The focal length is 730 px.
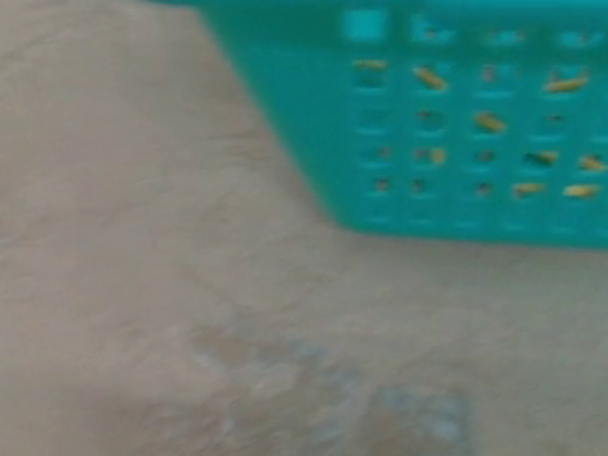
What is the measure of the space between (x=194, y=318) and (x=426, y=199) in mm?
67

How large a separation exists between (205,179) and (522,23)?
0.451 feet

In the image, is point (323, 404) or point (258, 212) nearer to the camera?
point (323, 404)

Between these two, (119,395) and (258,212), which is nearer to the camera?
(119,395)

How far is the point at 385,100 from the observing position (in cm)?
13.4

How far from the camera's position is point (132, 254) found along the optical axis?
20.5 centimetres

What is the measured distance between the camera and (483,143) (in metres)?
0.143

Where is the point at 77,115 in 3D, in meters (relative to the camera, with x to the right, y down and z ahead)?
(-0.075, -0.037, 0.244)

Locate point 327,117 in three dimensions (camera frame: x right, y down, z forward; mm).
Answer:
(4, -21, 143)

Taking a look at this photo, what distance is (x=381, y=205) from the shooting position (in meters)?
0.175

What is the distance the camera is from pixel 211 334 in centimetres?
18.7

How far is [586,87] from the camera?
0.125m

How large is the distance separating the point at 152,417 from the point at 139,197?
72 millimetres

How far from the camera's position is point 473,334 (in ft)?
0.588

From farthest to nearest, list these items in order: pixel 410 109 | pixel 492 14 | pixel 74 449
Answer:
1. pixel 74 449
2. pixel 410 109
3. pixel 492 14

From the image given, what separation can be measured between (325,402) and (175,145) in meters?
0.099

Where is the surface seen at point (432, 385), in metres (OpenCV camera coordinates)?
(0.030, 0.037, 0.172)

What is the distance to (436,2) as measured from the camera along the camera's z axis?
0.305 feet

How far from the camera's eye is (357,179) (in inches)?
6.47

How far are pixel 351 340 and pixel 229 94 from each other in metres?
0.098

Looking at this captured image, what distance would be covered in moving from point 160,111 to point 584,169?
0.452 feet

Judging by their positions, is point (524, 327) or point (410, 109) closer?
point (410, 109)

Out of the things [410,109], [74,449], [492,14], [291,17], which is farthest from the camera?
[74,449]
